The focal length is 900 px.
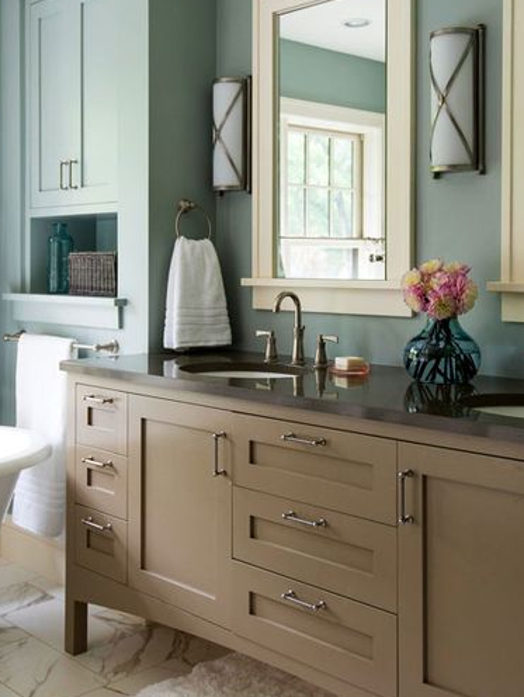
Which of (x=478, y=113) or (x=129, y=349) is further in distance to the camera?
(x=129, y=349)

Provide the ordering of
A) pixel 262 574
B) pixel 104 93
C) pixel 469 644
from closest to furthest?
pixel 469 644 → pixel 262 574 → pixel 104 93

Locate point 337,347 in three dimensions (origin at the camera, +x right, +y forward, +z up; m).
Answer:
(0.24, 2.81, 0.00)

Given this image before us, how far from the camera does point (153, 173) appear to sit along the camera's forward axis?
3.02 m

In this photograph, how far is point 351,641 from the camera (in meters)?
2.01

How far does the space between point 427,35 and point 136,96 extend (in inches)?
40.4

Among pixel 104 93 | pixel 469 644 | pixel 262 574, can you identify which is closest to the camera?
pixel 469 644

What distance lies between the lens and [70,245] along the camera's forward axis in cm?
363

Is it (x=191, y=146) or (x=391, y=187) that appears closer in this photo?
(x=391, y=187)

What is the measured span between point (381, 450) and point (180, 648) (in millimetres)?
1264

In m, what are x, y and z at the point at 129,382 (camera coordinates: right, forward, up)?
(-0.37, 2.57, -0.10)

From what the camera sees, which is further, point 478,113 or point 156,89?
point 156,89

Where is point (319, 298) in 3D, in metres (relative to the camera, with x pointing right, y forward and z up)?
(0.18, 2.84, 0.16)

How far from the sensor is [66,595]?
284cm

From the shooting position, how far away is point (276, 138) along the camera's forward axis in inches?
116

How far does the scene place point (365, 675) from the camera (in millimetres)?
1975

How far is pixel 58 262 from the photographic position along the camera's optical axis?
3583 mm

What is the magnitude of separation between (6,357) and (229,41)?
1557mm

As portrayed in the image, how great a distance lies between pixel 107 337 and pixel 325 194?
978 millimetres

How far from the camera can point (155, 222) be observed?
303cm

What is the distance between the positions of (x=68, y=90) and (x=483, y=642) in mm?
2510

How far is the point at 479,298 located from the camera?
244 cm

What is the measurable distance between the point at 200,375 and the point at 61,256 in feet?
4.51
